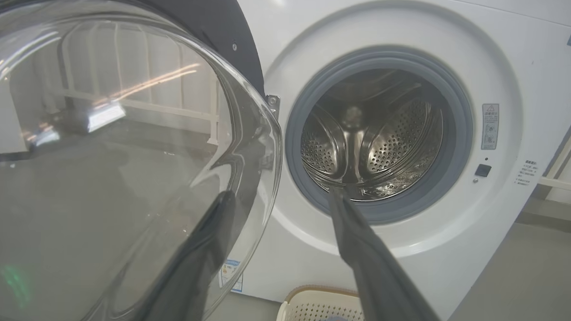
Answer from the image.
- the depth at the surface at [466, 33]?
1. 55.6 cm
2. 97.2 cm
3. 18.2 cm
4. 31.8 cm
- 4
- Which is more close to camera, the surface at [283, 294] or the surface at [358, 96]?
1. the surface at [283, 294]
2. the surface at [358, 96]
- 2
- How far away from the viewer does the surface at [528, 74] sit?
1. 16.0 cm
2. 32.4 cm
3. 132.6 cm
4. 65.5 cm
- 2
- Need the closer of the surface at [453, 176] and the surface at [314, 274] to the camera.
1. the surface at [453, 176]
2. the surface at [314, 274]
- 1
